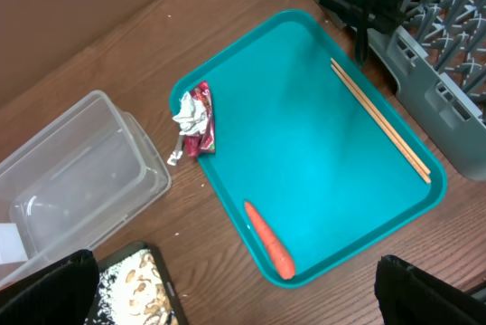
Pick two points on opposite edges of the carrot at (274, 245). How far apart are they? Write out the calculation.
Real span ≈ 11.5 cm
Edges: (254, 207), (291, 277)
Apparent span = sqrt((291 - 254)^2 + (277 - 207)^2) = 79 px
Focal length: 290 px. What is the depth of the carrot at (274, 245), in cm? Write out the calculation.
Depth = focal length * real span / apparent span = 290 * 11.5 / 79 = 42.2 cm
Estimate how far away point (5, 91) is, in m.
0.664
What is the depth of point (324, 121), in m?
0.481
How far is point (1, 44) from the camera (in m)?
0.574
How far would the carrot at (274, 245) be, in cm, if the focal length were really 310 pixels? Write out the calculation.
Depth = focal length * real span / apparent span = 310 * 11.5 / 79 = 45.1 cm
